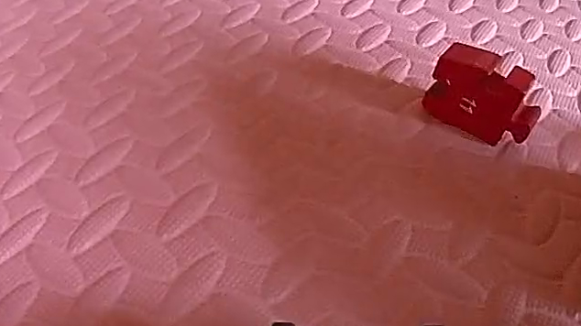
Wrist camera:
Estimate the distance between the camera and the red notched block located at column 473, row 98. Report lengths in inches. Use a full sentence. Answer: The red notched block located at column 473, row 98 sits about 9 inches away.
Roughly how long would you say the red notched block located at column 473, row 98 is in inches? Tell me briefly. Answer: 2 inches, roughly.
